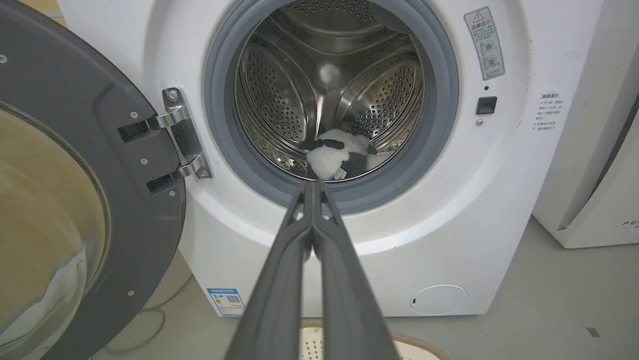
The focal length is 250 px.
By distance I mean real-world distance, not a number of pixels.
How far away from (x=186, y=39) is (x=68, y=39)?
0.116m

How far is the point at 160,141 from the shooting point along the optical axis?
31.1 cm

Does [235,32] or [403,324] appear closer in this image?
[235,32]

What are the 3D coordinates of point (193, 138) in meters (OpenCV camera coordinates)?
(-0.185, -0.054, 0.363)

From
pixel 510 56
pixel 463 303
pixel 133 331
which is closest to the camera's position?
pixel 510 56

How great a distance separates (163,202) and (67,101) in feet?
0.510

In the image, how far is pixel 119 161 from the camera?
286 millimetres

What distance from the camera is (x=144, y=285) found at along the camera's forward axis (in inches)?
13.74

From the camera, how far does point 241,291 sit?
1.723 feet

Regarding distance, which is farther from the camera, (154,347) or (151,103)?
(154,347)

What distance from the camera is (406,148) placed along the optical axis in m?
0.394

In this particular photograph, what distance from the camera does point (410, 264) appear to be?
443mm

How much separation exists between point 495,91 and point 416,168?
0.456 feet

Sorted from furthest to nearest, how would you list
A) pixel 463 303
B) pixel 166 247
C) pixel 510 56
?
pixel 463 303 > pixel 166 247 > pixel 510 56

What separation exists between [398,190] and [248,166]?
0.241 meters

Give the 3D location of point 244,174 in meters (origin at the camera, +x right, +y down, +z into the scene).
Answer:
(-0.116, 0.000, 0.391)

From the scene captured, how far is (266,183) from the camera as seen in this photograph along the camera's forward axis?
402mm

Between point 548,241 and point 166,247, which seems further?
point 548,241

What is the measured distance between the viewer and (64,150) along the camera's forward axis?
245mm

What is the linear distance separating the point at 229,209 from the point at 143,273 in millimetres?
152

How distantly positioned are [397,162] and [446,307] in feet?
1.145

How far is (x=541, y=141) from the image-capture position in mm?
309

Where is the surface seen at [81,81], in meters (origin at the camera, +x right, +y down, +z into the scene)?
(-0.247, -0.098, 0.243)
